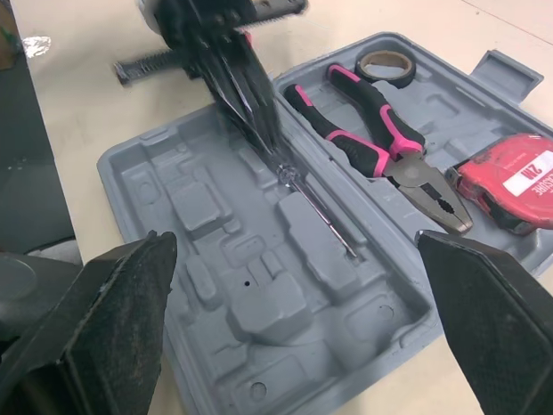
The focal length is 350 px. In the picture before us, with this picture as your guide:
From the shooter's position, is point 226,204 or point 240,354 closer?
point 240,354

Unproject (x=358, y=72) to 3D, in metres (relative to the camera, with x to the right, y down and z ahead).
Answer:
(0.065, -0.107, 0.278)

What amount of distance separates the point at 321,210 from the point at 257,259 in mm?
46

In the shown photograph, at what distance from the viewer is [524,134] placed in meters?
0.22

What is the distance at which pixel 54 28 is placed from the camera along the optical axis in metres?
0.38

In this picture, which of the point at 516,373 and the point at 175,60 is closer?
the point at 516,373

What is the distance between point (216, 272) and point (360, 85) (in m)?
0.17

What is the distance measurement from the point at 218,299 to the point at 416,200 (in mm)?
125

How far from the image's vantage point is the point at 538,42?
305mm

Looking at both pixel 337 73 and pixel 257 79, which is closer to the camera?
pixel 257 79

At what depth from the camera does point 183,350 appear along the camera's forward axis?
161 millimetres

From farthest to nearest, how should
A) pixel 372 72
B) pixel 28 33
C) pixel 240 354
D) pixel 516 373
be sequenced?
pixel 28 33, pixel 372 72, pixel 240 354, pixel 516 373

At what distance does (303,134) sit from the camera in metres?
0.23

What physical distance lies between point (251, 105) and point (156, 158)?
0.277 ft

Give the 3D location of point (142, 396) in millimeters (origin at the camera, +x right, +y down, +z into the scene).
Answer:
(-27, 38, 70)

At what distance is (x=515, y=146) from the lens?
21.0 cm

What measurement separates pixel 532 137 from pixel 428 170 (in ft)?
0.22

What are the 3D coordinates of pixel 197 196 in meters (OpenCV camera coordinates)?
(-0.047, -0.007, 0.209)

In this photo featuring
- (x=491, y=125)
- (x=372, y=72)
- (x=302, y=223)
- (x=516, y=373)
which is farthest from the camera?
(x=372, y=72)

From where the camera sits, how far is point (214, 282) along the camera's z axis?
0.18 meters

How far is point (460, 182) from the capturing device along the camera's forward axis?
0.689 ft

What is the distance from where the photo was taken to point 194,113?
9.67 inches
